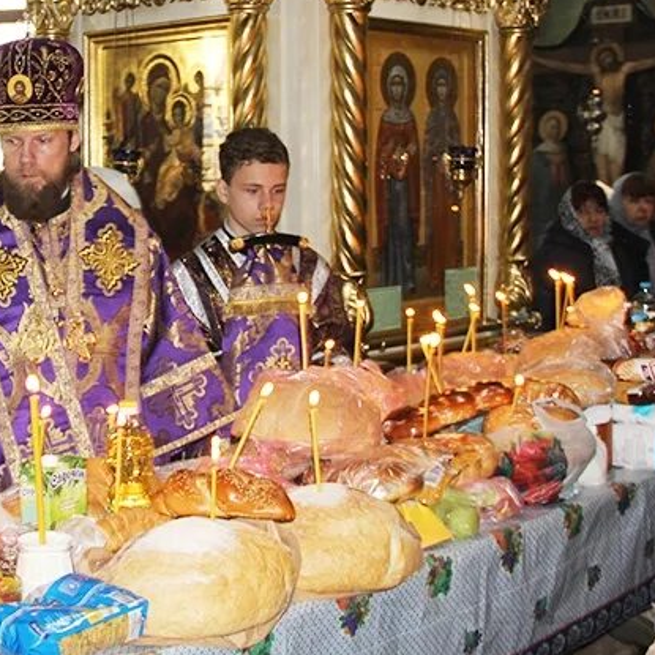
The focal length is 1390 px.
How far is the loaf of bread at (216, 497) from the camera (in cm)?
238.7
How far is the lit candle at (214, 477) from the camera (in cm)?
235.0
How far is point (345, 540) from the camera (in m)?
2.453
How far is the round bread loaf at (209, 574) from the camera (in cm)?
215.0
